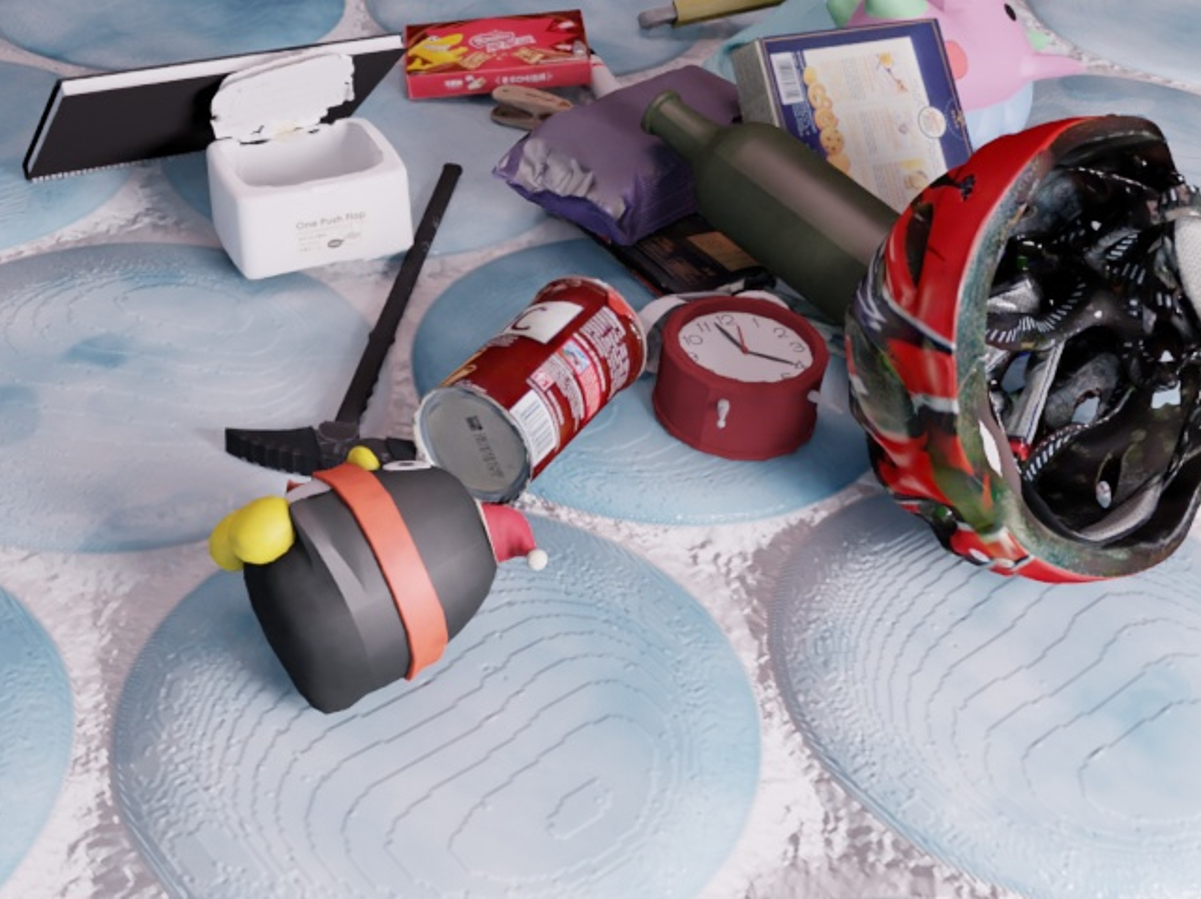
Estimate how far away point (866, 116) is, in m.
1.085
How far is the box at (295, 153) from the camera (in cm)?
100.9
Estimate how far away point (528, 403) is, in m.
0.848
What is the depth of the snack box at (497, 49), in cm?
125.3
